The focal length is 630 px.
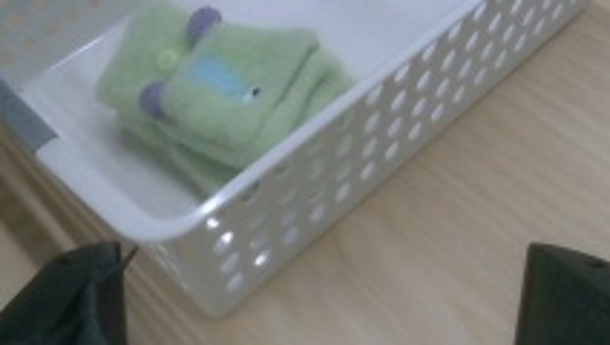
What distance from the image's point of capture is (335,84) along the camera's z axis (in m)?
0.28

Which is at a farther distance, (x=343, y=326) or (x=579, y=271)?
(x=343, y=326)

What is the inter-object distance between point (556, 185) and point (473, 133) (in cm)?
4.5

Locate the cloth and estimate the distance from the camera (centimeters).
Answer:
[222, 90], 28.1 centimeters

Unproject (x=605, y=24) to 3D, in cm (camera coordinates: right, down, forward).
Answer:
(15.4, -7.5, 34.2)

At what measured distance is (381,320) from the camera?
0.825ft

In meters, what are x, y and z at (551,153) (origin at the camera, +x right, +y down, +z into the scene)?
(0.112, -0.008, 0.295)

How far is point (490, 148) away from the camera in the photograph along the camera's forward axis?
0.30 metres

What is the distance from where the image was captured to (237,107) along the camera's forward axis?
0.27 metres

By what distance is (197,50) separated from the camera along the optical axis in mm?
293

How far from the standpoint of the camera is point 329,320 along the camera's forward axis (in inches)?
9.96

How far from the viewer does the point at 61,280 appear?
8.3cm

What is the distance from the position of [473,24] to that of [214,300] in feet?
0.48

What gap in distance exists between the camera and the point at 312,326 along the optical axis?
25.2 centimetres

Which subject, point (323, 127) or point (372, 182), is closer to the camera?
point (323, 127)

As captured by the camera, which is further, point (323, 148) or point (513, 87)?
point (513, 87)

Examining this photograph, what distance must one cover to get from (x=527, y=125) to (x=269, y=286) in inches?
5.72
